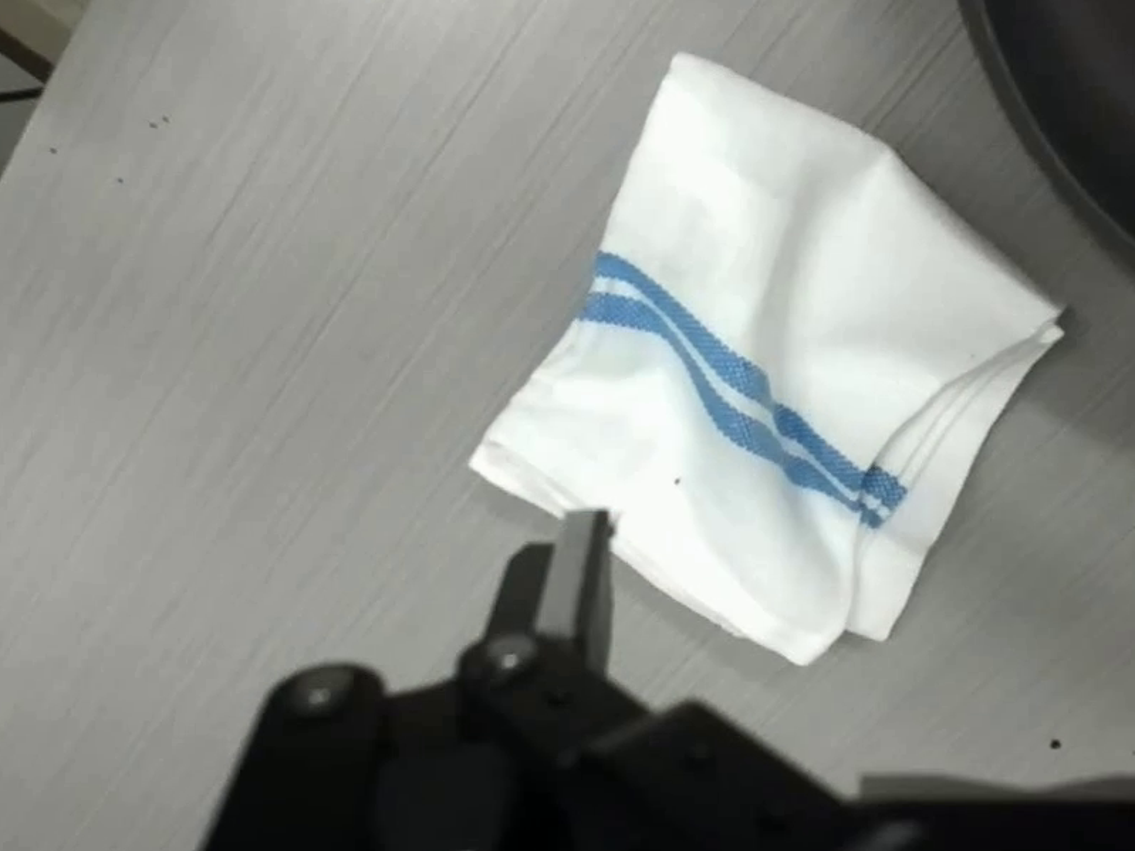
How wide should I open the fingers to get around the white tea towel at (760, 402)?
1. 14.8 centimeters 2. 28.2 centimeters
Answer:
1.
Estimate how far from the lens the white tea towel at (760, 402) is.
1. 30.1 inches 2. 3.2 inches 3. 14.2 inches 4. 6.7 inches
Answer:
3.
